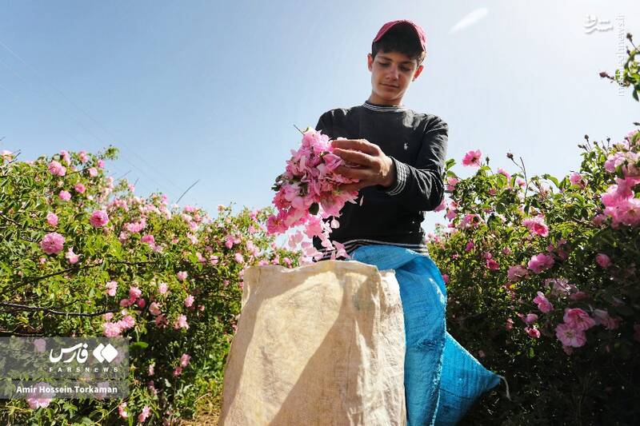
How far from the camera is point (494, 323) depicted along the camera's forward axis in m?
2.47

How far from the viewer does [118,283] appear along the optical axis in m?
2.65

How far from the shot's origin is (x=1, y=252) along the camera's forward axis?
176cm

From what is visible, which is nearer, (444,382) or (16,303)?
(444,382)

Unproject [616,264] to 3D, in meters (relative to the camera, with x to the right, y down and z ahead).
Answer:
(1.29, 0.23, 1.61)

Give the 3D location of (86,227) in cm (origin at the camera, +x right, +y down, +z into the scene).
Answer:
(-134, 8, 212)

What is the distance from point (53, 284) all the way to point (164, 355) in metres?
1.35

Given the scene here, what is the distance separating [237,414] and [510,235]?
2.32 meters

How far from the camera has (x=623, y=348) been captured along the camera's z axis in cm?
149

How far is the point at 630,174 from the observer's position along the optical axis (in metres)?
1.44

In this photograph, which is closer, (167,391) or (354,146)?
(354,146)

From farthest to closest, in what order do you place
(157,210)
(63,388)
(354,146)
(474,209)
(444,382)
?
(157,210), (474,209), (63,388), (444,382), (354,146)

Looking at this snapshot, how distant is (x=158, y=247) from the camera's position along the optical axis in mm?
3020

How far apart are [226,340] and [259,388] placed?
116 inches

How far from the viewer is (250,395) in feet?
3.35

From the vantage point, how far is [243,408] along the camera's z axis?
1020 mm

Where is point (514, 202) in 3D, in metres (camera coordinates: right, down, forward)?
(1.22, -0.07, 2.31)

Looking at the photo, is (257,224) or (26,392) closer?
(26,392)

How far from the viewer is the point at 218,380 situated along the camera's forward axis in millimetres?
3564

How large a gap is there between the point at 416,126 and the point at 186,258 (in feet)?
7.37

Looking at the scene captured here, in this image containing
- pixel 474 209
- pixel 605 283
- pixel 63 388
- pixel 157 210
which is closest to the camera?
pixel 605 283

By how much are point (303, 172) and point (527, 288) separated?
1809 mm

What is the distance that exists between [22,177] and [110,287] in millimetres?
888
